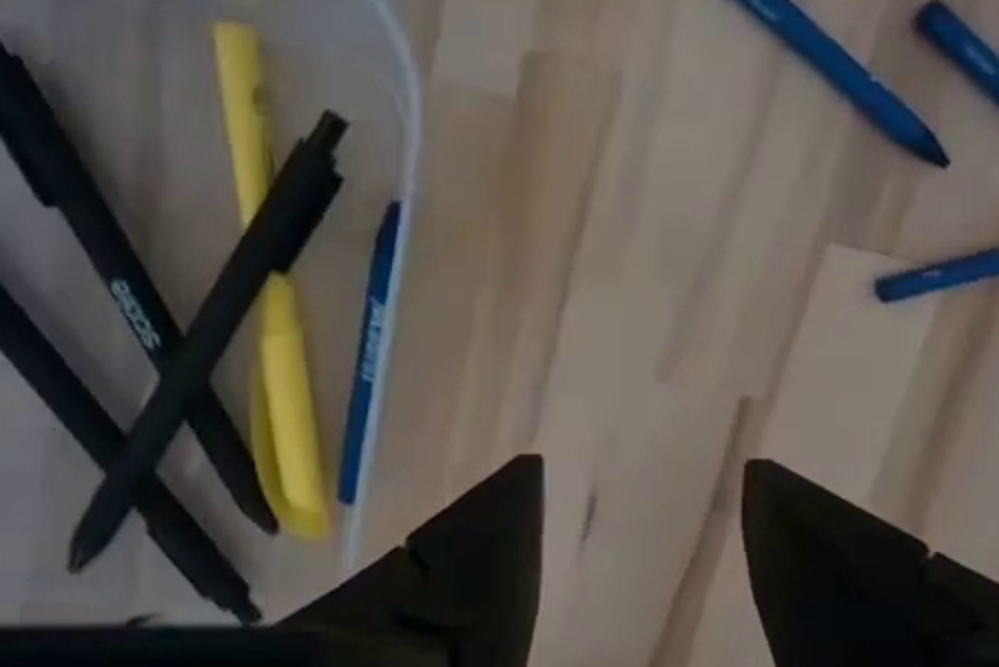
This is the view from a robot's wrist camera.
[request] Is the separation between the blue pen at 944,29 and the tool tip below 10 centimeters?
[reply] No
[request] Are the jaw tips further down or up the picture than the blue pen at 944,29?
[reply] Down
